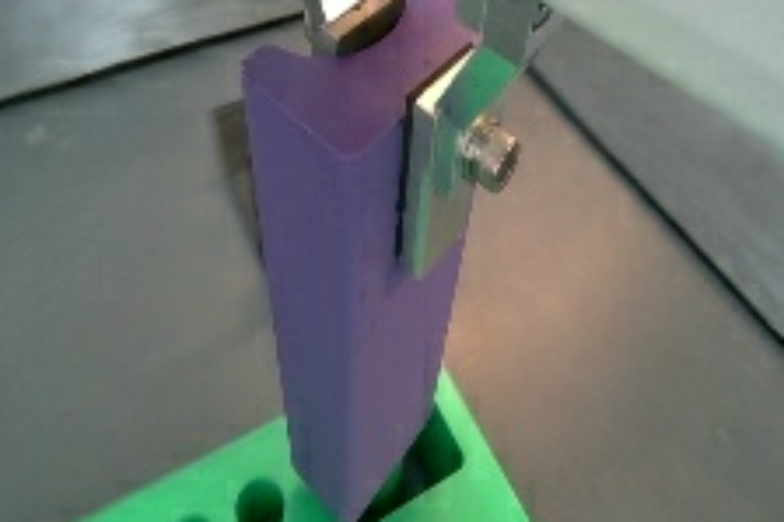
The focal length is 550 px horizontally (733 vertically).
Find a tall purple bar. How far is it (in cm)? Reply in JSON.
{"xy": [358, 341], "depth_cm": 15.2}
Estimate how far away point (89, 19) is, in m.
0.48
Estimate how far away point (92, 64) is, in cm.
48.5
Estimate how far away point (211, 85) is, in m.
0.49
